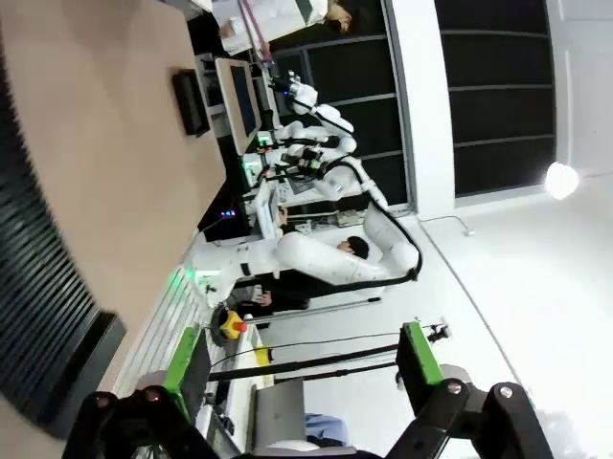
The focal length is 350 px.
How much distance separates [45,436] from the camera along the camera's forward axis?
0.766 feet

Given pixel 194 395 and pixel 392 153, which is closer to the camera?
pixel 194 395

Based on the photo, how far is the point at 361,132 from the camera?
4997 mm

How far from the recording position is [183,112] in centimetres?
81.3

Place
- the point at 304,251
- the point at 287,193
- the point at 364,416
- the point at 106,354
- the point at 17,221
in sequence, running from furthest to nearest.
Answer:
the point at 287,193
the point at 364,416
the point at 304,251
the point at 106,354
the point at 17,221

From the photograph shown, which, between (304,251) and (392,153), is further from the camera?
(392,153)

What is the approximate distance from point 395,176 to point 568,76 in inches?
135.31

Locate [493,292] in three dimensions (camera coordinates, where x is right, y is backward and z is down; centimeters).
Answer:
(210.9, -348.3, 64.5)

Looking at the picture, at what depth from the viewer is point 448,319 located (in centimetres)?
335.2

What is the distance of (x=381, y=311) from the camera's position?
149.00 inches

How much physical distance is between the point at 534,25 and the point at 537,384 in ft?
16.805

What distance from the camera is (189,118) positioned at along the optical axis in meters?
0.816

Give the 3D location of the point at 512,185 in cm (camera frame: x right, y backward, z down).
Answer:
(360.0, -527.4, -85.3)

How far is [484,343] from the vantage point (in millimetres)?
2915

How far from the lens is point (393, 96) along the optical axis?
185.58 inches

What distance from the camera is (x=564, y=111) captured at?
4.316 meters

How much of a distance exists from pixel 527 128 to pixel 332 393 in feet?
16.506

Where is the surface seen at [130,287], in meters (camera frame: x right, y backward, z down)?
(-0.271, -0.487, 0.081)

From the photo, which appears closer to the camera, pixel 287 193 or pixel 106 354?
pixel 106 354

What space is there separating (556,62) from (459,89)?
6.356 ft

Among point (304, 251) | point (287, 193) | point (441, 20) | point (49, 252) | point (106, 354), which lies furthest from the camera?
point (441, 20)

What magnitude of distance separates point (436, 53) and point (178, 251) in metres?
4.709

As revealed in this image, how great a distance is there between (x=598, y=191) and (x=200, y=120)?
589.2 cm
